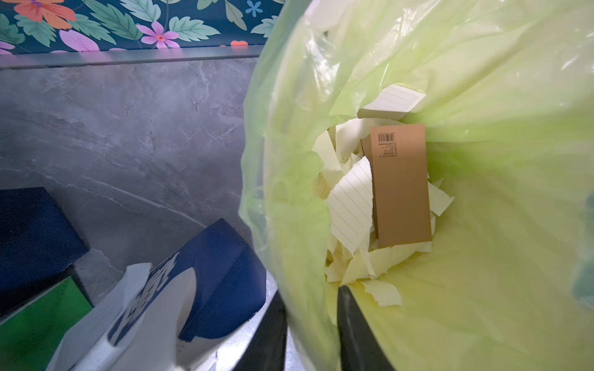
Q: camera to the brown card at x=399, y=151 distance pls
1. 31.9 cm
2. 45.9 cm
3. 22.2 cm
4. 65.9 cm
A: 3.
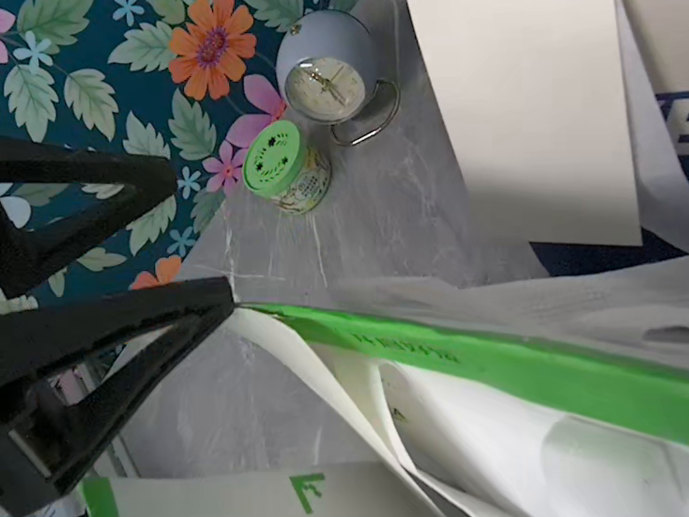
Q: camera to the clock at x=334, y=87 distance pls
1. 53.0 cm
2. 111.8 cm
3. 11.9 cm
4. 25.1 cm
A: 1.
